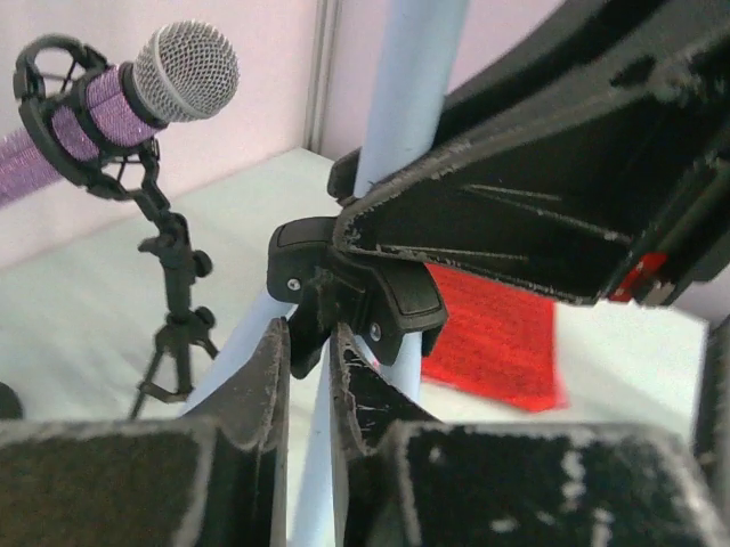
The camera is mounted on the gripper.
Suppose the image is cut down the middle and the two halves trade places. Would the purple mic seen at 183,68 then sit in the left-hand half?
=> No.
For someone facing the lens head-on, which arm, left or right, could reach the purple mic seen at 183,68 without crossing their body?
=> Right.
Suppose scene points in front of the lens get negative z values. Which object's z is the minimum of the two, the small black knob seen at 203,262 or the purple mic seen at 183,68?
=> The small black knob.
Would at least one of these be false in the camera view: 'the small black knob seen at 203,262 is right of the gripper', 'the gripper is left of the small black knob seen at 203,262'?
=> Yes.
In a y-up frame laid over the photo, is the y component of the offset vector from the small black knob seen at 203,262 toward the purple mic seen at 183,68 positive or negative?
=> Positive.
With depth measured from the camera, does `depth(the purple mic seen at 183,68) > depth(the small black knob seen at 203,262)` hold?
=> No.
